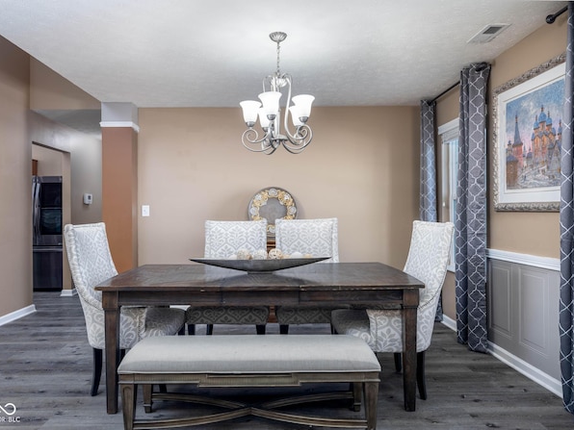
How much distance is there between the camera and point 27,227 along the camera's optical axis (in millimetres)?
4502

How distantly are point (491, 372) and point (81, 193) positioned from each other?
593cm

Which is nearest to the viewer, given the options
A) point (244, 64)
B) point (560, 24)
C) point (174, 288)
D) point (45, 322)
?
point (174, 288)

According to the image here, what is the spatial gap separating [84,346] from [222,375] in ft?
6.88

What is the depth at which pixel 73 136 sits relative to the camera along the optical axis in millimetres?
5786

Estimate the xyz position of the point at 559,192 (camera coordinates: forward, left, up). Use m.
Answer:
(2.48, -1.70, 0.14)

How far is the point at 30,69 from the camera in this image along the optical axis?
179 inches

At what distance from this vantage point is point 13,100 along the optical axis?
4.28 meters

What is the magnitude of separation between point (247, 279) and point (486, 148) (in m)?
2.31

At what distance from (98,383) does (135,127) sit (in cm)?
287

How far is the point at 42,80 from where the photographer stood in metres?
4.56

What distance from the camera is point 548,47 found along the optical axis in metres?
2.58

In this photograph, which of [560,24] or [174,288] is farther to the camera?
[560,24]

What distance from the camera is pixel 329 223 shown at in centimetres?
340

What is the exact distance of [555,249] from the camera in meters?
2.53

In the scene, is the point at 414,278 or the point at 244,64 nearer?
the point at 414,278

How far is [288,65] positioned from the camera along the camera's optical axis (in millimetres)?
3238

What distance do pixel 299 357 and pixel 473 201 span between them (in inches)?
85.1

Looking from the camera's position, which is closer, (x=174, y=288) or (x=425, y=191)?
(x=174, y=288)

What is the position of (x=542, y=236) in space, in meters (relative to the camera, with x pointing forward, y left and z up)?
(2.65, -1.71, -0.14)

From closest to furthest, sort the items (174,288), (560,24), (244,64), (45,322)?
(174,288) < (560,24) < (244,64) < (45,322)

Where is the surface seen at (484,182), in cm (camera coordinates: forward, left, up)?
(321, -160, 27)

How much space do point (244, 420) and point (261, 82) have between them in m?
2.80
